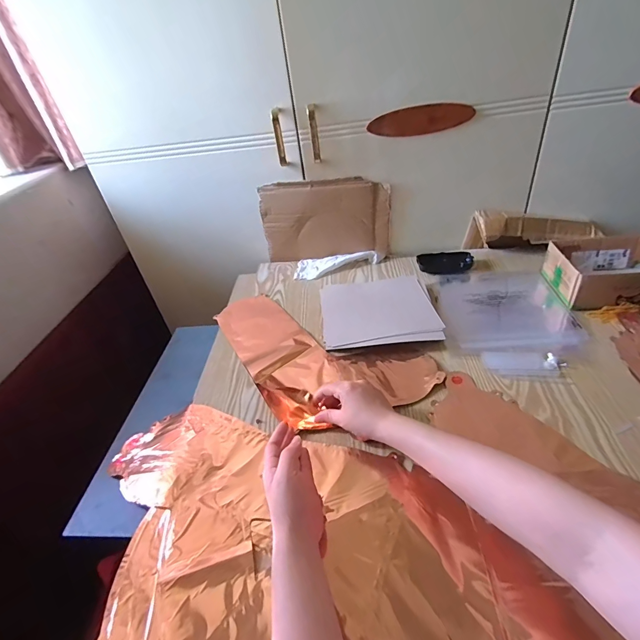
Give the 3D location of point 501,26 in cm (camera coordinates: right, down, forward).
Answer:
(29.6, -47.9, 60.5)

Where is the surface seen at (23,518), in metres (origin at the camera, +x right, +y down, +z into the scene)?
(-0.635, 0.426, 0.794)

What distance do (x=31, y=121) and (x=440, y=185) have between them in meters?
0.974

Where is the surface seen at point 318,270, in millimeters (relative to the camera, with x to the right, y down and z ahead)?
(-3, -111, 832)

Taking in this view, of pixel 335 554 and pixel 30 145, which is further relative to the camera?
pixel 30 145

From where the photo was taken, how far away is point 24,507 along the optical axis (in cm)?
79.2

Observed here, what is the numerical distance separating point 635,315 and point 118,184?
105.8 centimetres

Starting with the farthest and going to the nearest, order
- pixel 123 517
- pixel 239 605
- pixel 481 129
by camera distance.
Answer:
pixel 481 129 > pixel 123 517 > pixel 239 605

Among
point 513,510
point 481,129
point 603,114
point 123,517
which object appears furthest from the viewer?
point 603,114

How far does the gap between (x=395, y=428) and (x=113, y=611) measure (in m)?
0.345

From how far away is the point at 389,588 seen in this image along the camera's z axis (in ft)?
1.181

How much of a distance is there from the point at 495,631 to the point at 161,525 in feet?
1.187

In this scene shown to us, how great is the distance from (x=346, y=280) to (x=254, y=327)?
8.95 inches

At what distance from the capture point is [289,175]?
0.766 m

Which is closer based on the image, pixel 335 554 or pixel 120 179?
pixel 335 554

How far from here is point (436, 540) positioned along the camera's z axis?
0.393 metres

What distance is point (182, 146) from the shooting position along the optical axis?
79.8cm

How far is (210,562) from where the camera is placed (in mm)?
394

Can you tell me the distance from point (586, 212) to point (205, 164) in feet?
3.387

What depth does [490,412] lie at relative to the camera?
511 millimetres

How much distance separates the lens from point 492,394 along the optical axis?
532mm

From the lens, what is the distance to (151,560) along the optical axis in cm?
40.8

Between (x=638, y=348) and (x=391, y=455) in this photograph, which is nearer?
(x=391, y=455)
